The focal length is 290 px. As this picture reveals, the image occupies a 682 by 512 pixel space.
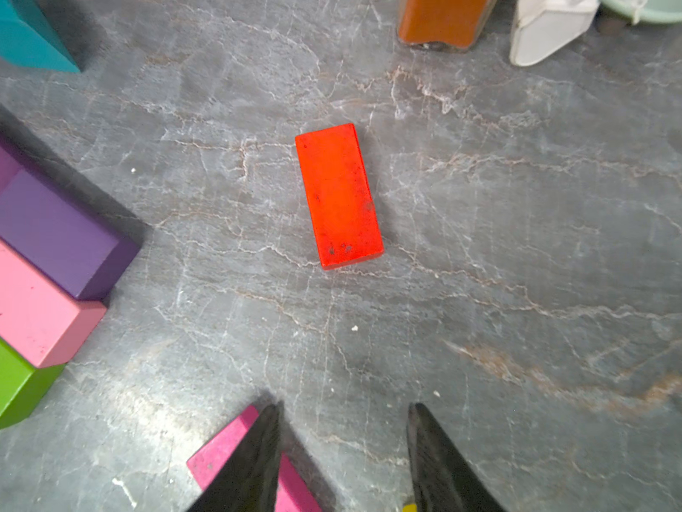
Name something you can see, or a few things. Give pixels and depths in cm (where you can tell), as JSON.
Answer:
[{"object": "red brick", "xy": [338, 195], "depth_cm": 13.2}, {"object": "magenta brick", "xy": [228, 446]}]

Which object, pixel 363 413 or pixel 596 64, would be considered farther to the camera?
pixel 596 64

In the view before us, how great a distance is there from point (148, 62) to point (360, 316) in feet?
0.569

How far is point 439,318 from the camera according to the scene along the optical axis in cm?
13.7

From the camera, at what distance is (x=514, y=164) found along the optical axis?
147mm

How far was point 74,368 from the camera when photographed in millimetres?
138

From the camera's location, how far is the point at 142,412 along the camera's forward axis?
0.135 metres

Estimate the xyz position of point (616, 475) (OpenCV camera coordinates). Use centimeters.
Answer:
(12.3, 9.1, 12.7)

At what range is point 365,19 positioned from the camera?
16.0 cm

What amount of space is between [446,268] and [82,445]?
0.186m

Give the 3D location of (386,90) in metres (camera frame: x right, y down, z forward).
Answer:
(0.025, -0.083, 0.154)

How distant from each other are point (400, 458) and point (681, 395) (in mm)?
133

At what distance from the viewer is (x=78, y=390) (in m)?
0.137

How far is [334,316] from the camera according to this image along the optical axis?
0.139 metres

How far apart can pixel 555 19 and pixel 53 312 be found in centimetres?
25.2

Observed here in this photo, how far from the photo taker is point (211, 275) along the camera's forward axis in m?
0.143

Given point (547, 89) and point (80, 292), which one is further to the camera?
point (547, 89)
